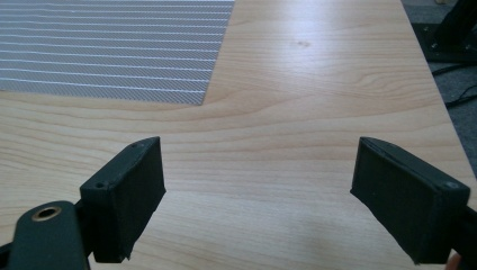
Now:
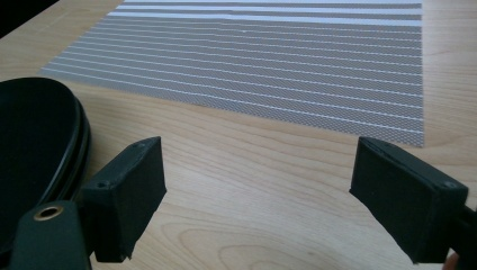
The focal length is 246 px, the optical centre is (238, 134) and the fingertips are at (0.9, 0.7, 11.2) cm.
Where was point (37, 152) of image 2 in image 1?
out of view
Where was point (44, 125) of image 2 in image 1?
out of view
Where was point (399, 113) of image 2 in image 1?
[191, 76]
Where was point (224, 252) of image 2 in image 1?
out of view
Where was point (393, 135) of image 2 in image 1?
[179, 97]
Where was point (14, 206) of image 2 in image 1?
out of view
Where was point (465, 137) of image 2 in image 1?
[237, 92]
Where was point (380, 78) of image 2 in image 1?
[186, 47]
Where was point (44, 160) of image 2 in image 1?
out of view
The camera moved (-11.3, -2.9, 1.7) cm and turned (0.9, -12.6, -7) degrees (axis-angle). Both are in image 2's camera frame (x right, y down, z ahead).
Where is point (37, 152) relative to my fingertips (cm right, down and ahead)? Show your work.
Match in image 1: out of view, so can't triangulate
Estimated depth ~ 18.4 cm
Right of the camera ~ -15.2 cm
Down from the camera ~ 1.3 cm
From the fingertips = (right, down, depth) - fingertips = (-15.2, 1.3, 18.4) - (0.9, 0.7, 11.2) = (-16.1, 0.6, 7.2) cm
Would closing now pinch that exact spot? no
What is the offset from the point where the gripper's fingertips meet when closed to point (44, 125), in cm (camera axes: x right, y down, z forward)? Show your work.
Match in image 1: out of view, so can't triangulate
Estimated depth ~ 19.8 cm
Right of the camera ~ -15.8 cm
Down from the camera ~ -0.8 cm
From the fingertips = (right, down, depth) - fingertips = (-15.8, -0.8, 19.8) - (0.9, 0.7, 11.2) = (-16.7, -1.5, 8.6) cm
Would closing now pinch that exact spot? no
